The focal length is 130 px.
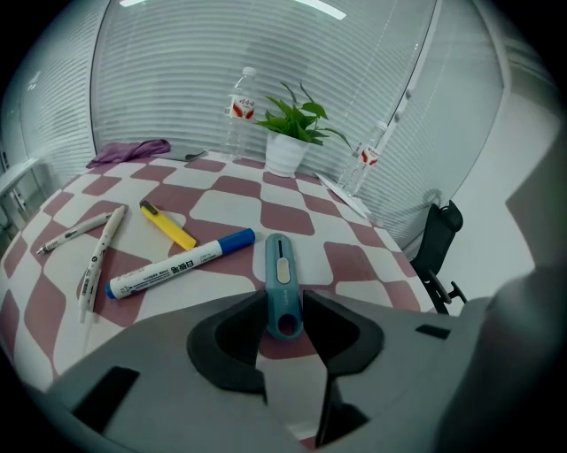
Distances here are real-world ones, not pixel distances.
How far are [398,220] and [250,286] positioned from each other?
1087mm

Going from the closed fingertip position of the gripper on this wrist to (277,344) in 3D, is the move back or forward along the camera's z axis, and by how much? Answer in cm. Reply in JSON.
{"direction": "back", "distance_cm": 2.5}

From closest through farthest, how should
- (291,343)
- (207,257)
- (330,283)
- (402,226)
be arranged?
1. (291,343)
2. (207,257)
3. (330,283)
4. (402,226)

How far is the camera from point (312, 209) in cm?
25.4

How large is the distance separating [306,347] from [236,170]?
32.7cm

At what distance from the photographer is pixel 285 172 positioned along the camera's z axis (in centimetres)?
31.9

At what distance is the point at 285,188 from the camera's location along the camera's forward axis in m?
0.287

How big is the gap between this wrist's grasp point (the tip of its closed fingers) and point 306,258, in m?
0.055

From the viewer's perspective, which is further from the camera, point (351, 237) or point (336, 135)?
point (336, 135)

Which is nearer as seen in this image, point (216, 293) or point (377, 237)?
point (216, 293)

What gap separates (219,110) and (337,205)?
42.4 cm

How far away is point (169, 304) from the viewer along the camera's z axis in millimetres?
78

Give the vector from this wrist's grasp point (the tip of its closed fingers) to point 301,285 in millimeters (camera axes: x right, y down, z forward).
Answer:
(10, 8, 21)

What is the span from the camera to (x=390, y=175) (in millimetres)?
508

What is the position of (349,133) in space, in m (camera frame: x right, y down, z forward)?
(0.223, -0.317, 0.374)

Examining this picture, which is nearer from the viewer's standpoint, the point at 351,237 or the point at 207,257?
the point at 207,257

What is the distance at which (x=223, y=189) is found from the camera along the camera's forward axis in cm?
21.2

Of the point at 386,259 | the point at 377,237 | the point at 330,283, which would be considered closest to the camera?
the point at 330,283

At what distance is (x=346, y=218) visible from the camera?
0.273 m

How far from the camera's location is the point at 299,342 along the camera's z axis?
0.293 feet

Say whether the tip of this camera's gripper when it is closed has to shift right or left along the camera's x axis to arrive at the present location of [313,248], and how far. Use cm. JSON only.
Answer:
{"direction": "right", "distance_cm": 3.1}

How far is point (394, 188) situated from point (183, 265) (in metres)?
0.849

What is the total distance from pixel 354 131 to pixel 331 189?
24.4cm

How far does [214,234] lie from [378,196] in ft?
2.416

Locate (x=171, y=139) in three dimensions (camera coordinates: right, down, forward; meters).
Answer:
(-0.355, -0.275, 0.302)

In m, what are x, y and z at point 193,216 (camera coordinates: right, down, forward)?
(-0.115, -0.012, 0.151)

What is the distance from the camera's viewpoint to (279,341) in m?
0.087
